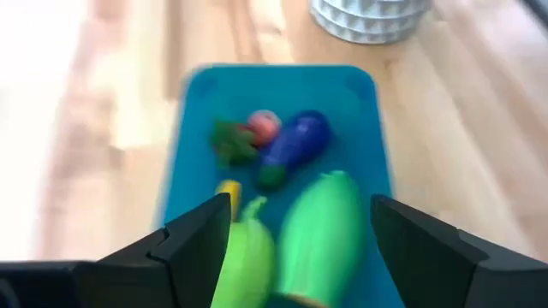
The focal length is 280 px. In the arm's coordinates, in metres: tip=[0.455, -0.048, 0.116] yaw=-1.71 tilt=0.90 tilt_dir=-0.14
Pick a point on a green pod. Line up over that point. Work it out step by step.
Green pod: at (322, 238)
Spot straight below the gripper: (295, 243)
Offset right in the picture ~ 0.016 m
Offset up in the picture ~ 0.002 m
Picture right, in the arm's axes = (cos(yaw), sin(yaw)) = (cos(-1.71), sin(-1.71)) = (-0.139, -0.990)
Picture up, in the arm's axes = (-sin(yaw), cos(yaw)) = (0.990, -0.139)
Move = offset right * picture right + offset up * picture up = 0.016 * (-0.139, -0.990) + 0.002 * (0.990, -0.139) = (0.000, -0.016) m
Goal = tip + move = (0.455, -0.048) + (0.000, -0.016) = (0.455, -0.064) m
Length of the move = sqrt(0.000**2 + (-0.016)**2) = 0.016 m
Lined up already (within 0.02 m)? 0.016 < 0.02, so yes
